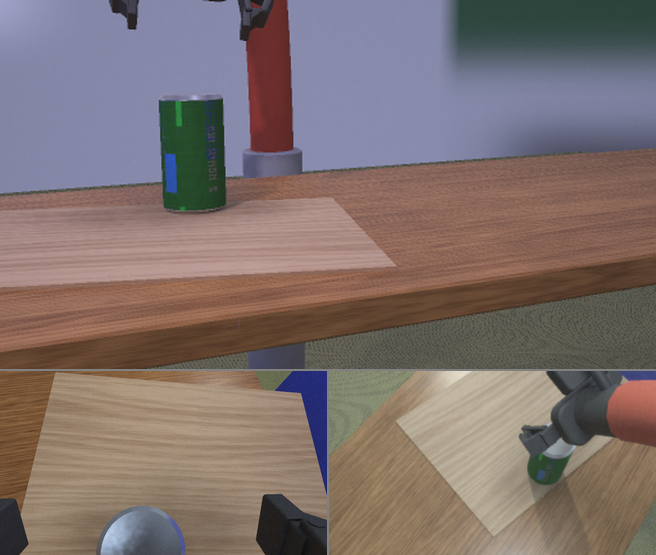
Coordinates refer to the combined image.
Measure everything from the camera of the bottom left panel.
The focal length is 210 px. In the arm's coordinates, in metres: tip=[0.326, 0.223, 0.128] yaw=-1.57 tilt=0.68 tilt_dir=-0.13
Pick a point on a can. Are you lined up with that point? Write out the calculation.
Can: at (141, 533)
Spot straight below the gripper: (141, 526)
Offset right in the picture ≈ 0.000 m
Offset up in the picture ≈ -0.005 m
Picture right, in the arm's axes = (cos(yaw), sin(yaw)) = (cos(-1.57), sin(-1.57)) = (0.001, -1.000)
Picture up, in the arm's axes = (-sin(yaw), cos(yaw)) = (1.000, 0.001)
Move = offset right · picture right + offset up · picture up = 0.000 · (0.001, -1.000) + (-0.005) · (1.000, 0.001) = (-0.005, 0.000) m
New position = tip + move = (0.326, 0.223) + (-0.005, 0.000) = (0.321, 0.223) m
Distance to move = √((-0.005)² + 0.000²) = 0.005 m
Lined up (within 0.02 m)? 0.005 < 0.02, so yes
